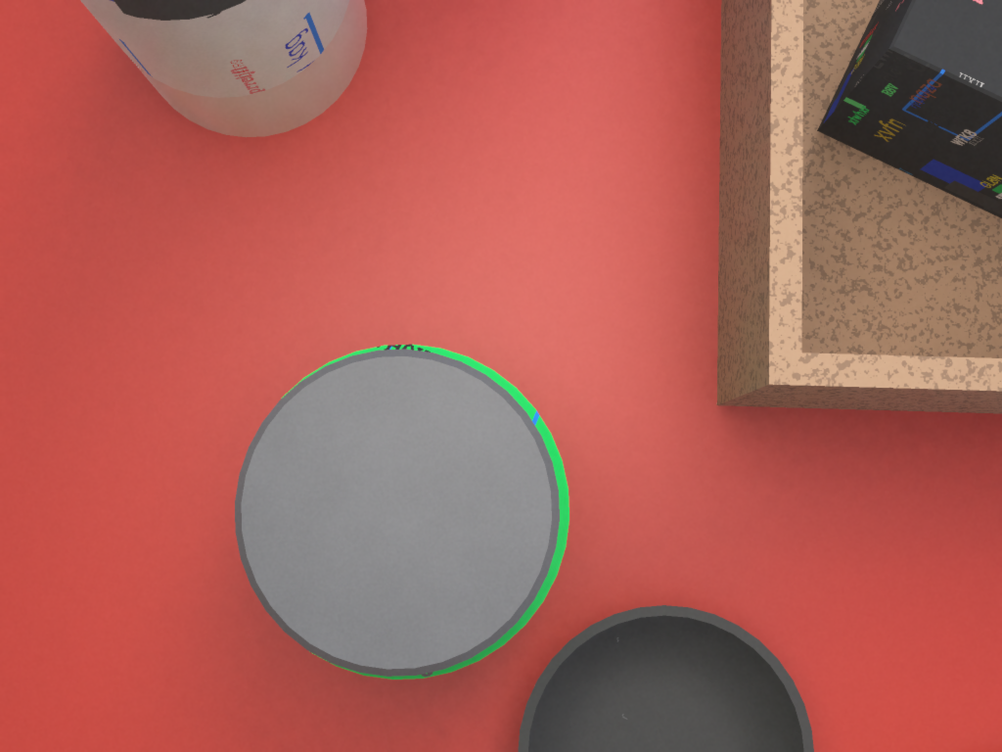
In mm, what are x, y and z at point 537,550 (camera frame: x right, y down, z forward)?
(9, 42, 290)

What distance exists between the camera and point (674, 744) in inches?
14.70

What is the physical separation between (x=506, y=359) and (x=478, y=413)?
0.320 feet

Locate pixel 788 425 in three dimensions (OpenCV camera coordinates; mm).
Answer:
(92, 16, 387)

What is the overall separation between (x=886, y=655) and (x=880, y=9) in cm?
20.4

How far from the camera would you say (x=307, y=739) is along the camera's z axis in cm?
37.7

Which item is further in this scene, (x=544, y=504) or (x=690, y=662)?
(x=690, y=662)

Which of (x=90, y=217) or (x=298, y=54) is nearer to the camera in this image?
(x=298, y=54)

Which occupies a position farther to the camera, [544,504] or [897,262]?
[897,262]

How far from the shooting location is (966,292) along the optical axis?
0.388 meters

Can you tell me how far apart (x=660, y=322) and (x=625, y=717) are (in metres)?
0.125

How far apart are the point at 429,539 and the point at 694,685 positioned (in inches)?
5.06

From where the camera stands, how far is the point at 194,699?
0.379 metres

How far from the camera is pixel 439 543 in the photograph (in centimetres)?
29.0

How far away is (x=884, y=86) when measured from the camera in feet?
1.122

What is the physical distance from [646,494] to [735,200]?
96 mm

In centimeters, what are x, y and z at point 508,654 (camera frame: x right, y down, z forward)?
(0.2, 8.8, 38.0)

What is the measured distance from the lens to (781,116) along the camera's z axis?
0.320 m

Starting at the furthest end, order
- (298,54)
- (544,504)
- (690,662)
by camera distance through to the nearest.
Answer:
1. (690,662)
2. (298,54)
3. (544,504)

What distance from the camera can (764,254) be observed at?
1.059 feet

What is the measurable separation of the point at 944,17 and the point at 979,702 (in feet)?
0.684

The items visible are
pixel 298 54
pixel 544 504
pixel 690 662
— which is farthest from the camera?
pixel 690 662

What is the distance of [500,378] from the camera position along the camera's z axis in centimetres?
31.3
